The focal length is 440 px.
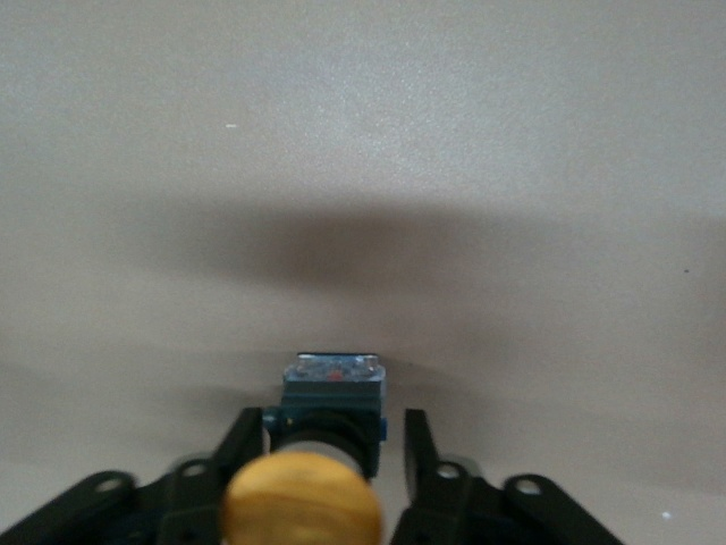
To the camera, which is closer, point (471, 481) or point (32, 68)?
point (471, 481)

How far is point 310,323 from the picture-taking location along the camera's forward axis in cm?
17.4

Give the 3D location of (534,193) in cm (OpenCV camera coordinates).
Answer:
(6.2, -3.0, 16.1)

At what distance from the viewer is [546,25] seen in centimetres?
14.9

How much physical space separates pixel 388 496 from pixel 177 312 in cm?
11.9

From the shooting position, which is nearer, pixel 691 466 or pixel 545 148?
pixel 545 148

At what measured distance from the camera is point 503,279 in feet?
0.551

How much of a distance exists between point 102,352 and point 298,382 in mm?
90

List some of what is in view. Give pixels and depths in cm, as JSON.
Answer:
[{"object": "yellow button", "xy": [301, 512], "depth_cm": 10.0}]

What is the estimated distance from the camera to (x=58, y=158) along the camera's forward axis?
0.164 m

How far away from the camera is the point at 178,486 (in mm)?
109

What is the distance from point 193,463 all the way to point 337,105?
0.407 feet

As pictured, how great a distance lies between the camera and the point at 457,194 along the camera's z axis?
0.531 feet

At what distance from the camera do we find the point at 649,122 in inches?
6.07

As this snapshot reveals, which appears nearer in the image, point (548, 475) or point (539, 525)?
point (539, 525)

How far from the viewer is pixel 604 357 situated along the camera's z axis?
0.567 ft

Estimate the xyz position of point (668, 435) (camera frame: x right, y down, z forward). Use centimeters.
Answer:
(12.5, 6.6, 17.9)

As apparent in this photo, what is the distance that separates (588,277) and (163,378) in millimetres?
174
